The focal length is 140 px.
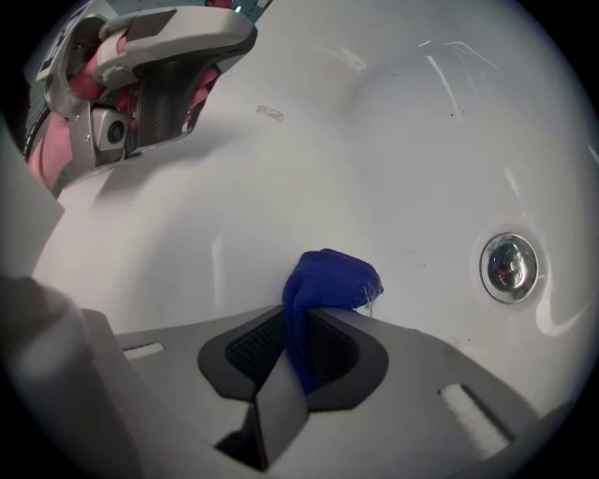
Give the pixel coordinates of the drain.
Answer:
(508, 267)

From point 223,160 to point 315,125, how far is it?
0.254m

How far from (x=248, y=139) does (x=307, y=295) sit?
220mm

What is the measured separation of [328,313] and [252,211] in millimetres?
118

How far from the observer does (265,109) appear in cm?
22.9

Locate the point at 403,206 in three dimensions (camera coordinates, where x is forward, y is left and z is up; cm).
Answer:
(17.4, -15.4, 4.5)

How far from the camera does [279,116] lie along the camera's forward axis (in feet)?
0.781

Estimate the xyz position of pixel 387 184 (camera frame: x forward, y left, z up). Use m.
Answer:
(0.206, -0.150, 0.089)

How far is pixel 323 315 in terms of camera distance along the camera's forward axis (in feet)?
0.285

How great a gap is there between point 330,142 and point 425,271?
0.300m

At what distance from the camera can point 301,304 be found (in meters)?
0.103

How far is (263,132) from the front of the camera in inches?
7.88

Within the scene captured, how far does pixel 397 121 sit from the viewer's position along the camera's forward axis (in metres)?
0.204

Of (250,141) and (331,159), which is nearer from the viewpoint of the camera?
(250,141)

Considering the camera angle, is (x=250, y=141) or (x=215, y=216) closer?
(x=215, y=216)

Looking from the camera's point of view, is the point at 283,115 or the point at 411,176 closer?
the point at 411,176

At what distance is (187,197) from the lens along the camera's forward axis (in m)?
0.117

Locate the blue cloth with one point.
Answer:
(328, 281)

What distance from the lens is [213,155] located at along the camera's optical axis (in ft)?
0.482
